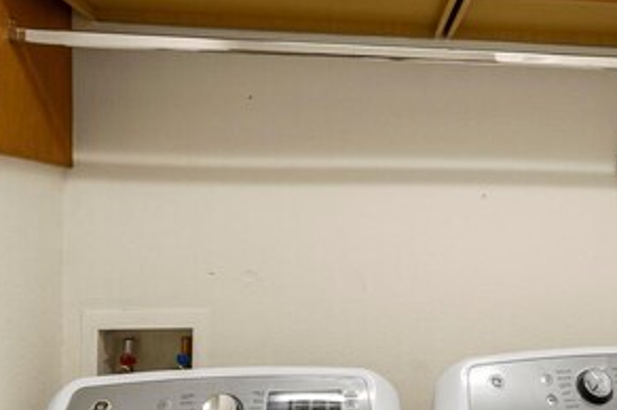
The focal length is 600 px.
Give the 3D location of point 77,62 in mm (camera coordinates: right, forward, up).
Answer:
(-501, 1553, 319)

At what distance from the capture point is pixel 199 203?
1.52 metres

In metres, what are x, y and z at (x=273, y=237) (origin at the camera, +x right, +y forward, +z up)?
(-0.07, 1.51, -0.08)

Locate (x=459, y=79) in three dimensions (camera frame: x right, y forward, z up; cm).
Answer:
(39, 149, 32)

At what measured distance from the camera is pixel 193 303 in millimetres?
1512

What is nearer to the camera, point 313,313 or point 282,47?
point 282,47

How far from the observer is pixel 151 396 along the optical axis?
3.92ft

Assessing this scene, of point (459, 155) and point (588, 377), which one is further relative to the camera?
point (459, 155)

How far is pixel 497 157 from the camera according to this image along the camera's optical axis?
1.48 m

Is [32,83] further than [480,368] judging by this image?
Yes

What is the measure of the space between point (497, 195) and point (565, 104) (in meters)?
0.30

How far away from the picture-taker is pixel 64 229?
5.07ft

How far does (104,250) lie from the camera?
1.53 metres

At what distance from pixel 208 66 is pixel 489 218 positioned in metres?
0.77

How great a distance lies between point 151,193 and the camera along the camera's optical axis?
5.03 ft

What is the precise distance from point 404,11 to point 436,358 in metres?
0.83

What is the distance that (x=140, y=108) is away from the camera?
1.54 meters

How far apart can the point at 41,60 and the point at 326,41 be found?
1.94ft

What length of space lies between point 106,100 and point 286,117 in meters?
0.40

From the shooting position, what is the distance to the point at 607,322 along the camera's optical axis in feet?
4.74

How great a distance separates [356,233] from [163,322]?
0.49m
